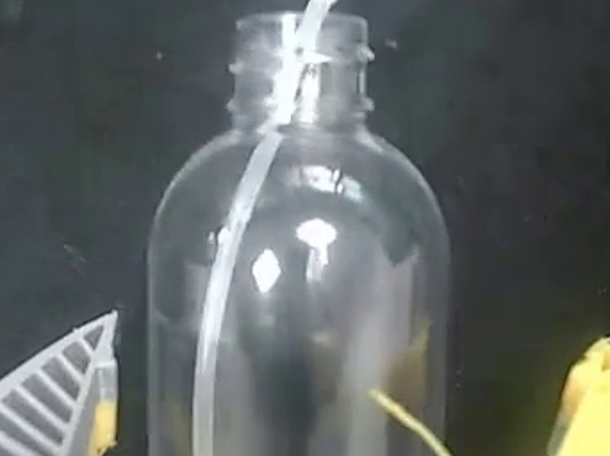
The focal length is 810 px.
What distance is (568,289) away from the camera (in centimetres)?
14.2

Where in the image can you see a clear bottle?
(298, 396)

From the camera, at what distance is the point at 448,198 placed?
0.139 metres

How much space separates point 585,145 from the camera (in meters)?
0.140

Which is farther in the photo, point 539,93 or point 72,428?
point 539,93

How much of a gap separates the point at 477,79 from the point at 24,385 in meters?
0.086

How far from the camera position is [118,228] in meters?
0.134

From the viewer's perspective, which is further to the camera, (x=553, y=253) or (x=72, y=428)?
(x=553, y=253)

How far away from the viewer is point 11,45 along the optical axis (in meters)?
0.130

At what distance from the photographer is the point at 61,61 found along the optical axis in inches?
5.16

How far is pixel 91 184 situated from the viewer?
133 millimetres

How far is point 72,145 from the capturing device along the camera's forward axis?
132 mm

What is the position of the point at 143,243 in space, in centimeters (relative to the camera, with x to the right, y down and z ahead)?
(-2.7, 0.3, 13.5)

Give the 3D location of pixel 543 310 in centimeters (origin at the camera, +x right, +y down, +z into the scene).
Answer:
(4.0, 1.4, 14.2)

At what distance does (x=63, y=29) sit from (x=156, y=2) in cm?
1.6

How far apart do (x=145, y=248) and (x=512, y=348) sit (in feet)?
0.211
